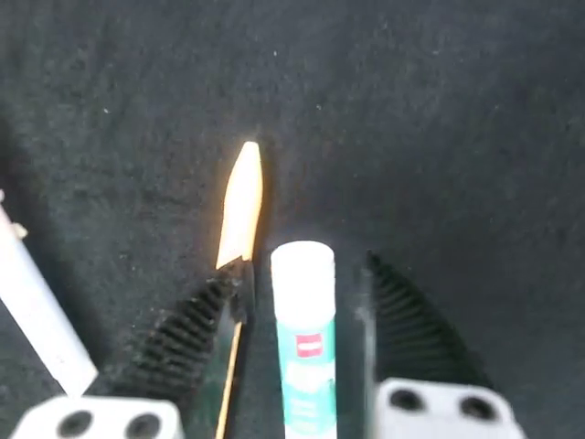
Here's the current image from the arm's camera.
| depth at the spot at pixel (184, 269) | 5.6 inches |
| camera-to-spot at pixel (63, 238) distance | 5.4 inches |
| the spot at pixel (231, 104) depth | 4.9 inches |
